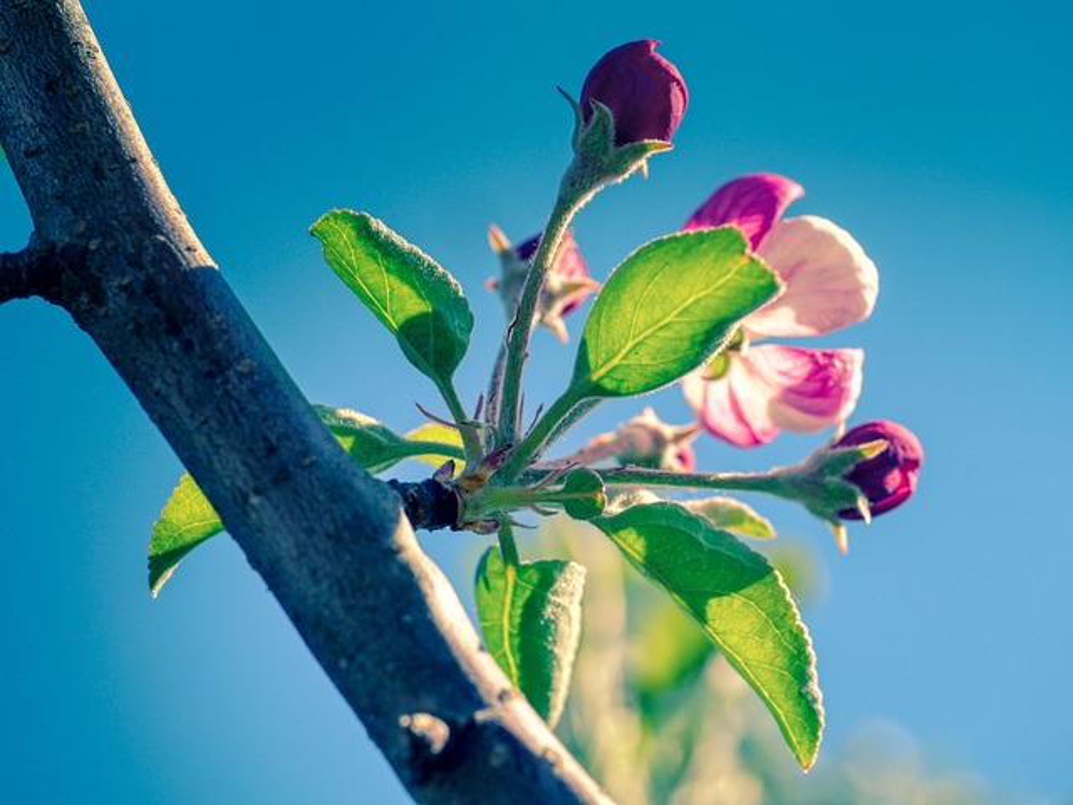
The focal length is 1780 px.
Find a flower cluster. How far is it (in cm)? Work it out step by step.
Pixel: (748, 361)
Edges: (587, 76), (876, 512)
Apparent span = √((876 − 587)² + (512 − 76)²) = 523 px
True span ≈ 6.2 cm
Distance from the camera = focal length × true span / apparent span = 1780 × 6.2 / 523 = 21.1 cm
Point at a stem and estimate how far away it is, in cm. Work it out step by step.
Pixel: (530, 294)
Edges: (500, 441), (577, 160)
Apparent span = √((577 − 500)² + (441 − 160)²) = 291 px
True span ≈ 3.1 cm
Distance from the camera = focal length × true span / apparent span = 1780 × 3.1 / 291 = 19.0 cm
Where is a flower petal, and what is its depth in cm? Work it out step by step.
Pixel: (815, 279)
Edges: (792, 336), (837, 227)
Apparent span = √((837 − 792)² + (336 − 227)²) = 118 px
True span ≈ 1.4 cm
Distance from the camera = focal length × true span / apparent span = 1780 × 1.4 / 118 = 21.1 cm
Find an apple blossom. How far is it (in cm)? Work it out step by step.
Pixel: (800, 311)
Edges: (767, 441), (793, 183)
Apparent span = √((793 − 767)² + (441 − 183)²) = 259 px
True span ≈ 3.1 cm
Distance from the camera = focal length × true span / apparent span = 1780 × 3.1 / 259 = 21.3 cm
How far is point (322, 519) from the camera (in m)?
0.146
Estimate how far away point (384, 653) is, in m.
0.142
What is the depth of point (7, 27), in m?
0.158
